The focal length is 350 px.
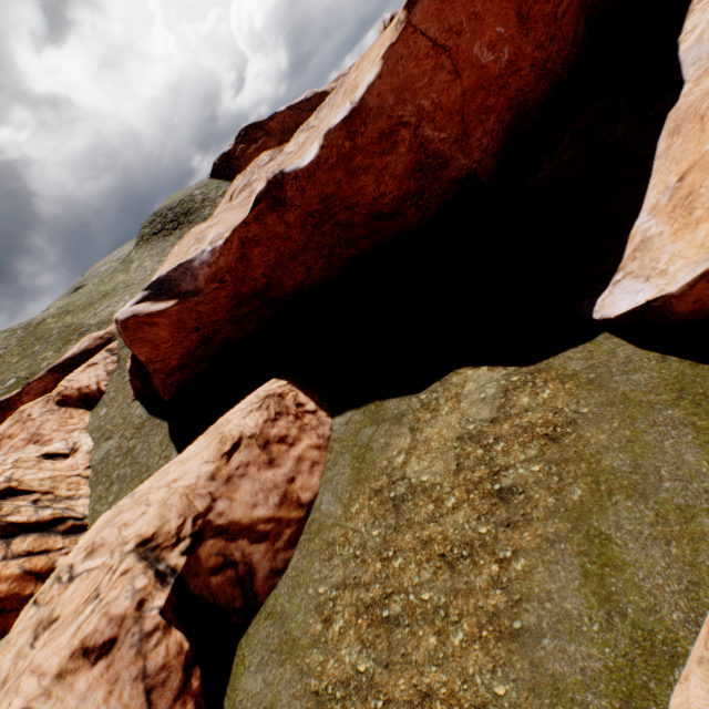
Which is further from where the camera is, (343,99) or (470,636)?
(343,99)

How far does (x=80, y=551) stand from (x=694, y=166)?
22.1m

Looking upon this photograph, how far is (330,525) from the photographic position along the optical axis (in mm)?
11273

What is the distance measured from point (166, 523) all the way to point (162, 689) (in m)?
4.01

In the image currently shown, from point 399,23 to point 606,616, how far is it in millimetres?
20239

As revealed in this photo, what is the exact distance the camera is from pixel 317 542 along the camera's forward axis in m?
11.1

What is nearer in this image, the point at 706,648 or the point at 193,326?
the point at 706,648

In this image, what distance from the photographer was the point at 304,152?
16484 mm

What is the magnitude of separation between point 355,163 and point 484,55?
24.7ft

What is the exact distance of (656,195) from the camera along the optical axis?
35.6 feet

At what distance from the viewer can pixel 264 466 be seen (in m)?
12.6

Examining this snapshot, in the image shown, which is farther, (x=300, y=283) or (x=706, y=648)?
(x=300, y=283)

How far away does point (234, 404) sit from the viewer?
18.2 metres

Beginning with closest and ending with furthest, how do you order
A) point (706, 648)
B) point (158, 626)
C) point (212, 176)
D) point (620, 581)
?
point (706, 648), point (620, 581), point (158, 626), point (212, 176)

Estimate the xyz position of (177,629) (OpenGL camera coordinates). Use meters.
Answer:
(-4.63, -7.21, -9.29)

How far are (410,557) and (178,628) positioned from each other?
6398 millimetres

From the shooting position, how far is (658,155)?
1161 centimetres

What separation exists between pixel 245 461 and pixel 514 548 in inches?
345

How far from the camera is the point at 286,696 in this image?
859 centimetres

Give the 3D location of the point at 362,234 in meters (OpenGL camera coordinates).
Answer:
(0.45, 6.53, -19.25)

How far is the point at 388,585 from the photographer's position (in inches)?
366

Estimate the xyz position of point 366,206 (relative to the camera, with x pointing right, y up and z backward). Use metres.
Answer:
(0.57, 7.24, -17.36)

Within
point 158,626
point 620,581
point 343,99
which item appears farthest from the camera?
point 343,99
